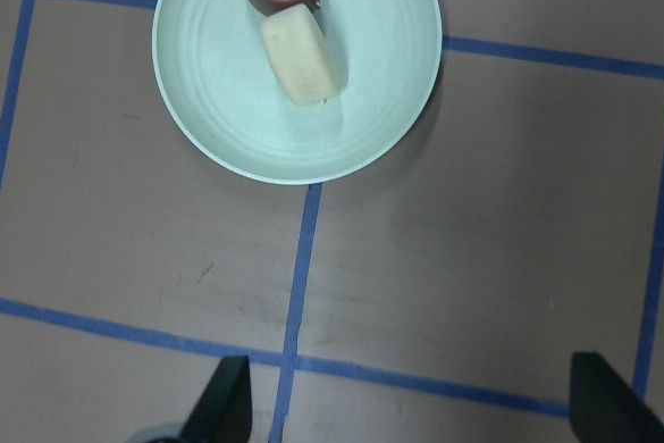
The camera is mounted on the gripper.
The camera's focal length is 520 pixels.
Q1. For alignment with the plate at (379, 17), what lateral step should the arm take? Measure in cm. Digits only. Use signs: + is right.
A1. -0.3

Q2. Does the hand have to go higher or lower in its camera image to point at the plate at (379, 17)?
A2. up

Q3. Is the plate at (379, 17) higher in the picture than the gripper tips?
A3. yes

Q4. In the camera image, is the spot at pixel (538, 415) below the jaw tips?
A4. yes

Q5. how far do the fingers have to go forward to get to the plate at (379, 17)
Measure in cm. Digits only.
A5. 23.3

